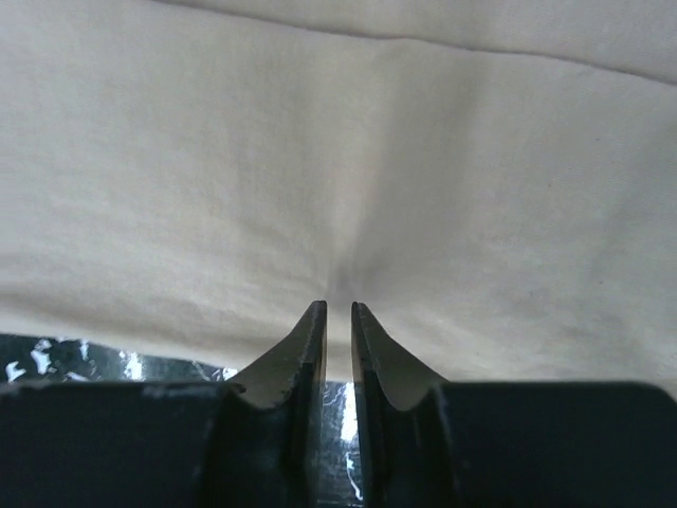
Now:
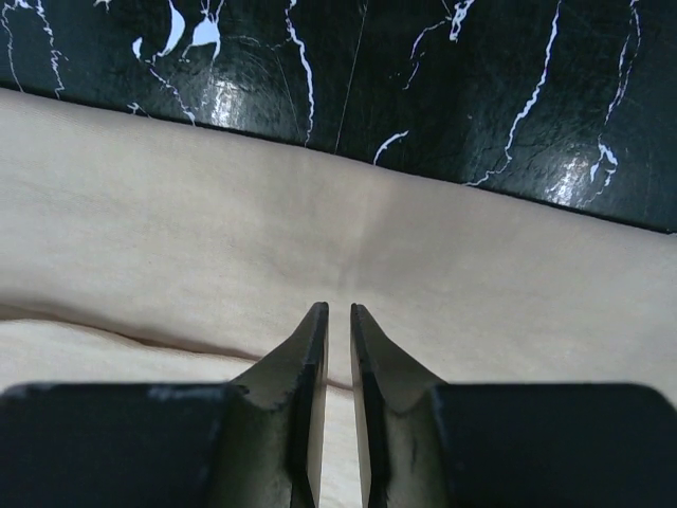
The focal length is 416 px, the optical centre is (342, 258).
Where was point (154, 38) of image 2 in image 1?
out of view
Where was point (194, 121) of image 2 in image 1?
out of view
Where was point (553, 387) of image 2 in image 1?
on the gripper
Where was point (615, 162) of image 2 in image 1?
out of view
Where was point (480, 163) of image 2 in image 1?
out of view
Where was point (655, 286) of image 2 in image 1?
out of view
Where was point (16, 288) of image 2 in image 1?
out of view
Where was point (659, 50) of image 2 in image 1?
out of view
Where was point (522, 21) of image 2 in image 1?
out of view
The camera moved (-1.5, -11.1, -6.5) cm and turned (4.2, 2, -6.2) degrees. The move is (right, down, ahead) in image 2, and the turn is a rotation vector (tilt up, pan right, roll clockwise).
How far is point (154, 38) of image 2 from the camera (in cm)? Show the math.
Match in image 1: out of view, so can't triangulate
Depth by eye ≈ 13.4 cm
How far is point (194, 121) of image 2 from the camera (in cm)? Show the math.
Match in image 1: out of view, so can't triangulate
Depth by eye ≈ 14.4 cm
